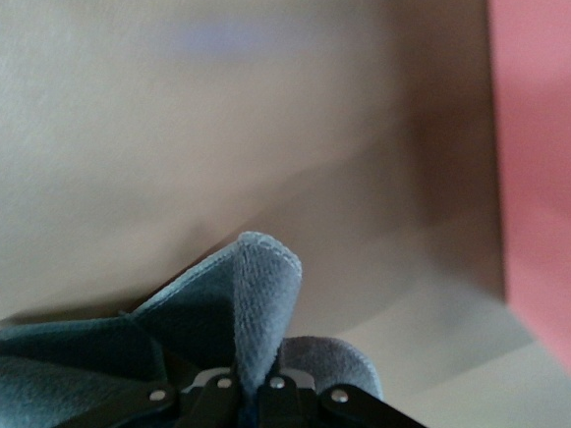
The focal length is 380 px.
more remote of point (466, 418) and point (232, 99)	point (466, 418)
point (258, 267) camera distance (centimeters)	14.3
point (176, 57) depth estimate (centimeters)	16.5
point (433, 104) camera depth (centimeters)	19.8
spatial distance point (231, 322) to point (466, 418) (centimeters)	25.4
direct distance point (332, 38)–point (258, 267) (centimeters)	11.0
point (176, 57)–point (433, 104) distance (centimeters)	13.0
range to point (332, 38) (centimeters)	17.5
